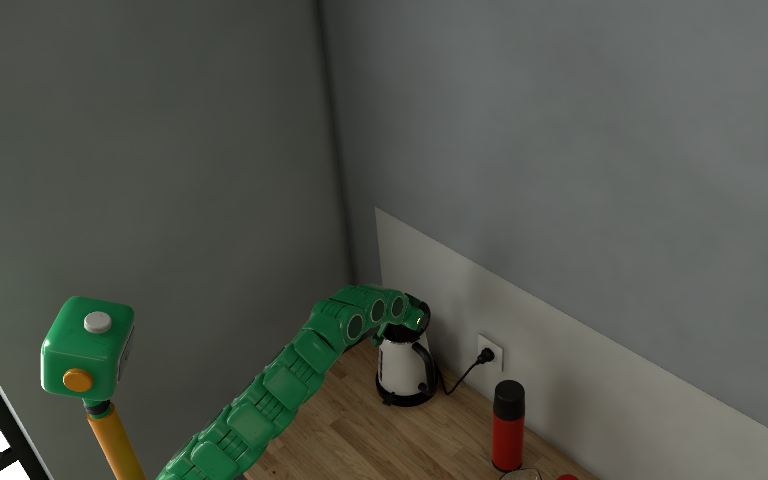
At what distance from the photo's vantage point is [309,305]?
214.1 cm

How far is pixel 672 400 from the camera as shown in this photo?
139.1cm

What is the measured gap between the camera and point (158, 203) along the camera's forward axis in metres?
1.63

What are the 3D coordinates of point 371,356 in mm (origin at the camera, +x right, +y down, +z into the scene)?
(-38, 352, 2093)

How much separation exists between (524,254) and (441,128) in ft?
1.12

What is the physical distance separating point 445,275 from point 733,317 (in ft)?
2.51

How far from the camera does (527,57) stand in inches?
50.97

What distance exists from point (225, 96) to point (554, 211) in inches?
31.95

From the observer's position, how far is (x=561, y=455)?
1.76m

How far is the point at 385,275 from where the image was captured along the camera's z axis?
6.775ft

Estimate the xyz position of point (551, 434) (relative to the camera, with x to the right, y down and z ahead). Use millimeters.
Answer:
(427, 495, 1766)

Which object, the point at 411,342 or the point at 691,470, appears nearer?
the point at 691,470

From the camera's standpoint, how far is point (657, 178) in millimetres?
1192

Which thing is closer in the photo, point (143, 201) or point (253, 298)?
point (143, 201)

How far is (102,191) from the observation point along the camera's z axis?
59.81 inches

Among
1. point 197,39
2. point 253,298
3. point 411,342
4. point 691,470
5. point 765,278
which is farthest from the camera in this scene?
point 253,298

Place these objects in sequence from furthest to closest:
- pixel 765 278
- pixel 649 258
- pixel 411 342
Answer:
pixel 411 342
pixel 649 258
pixel 765 278

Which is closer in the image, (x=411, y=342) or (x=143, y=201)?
(x=143, y=201)

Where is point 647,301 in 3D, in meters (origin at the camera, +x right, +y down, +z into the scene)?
(0.506, 0.118, 1.330)

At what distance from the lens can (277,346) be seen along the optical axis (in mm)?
2109

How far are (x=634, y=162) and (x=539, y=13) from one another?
0.31 meters

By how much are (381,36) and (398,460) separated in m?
1.05

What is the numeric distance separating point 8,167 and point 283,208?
720mm
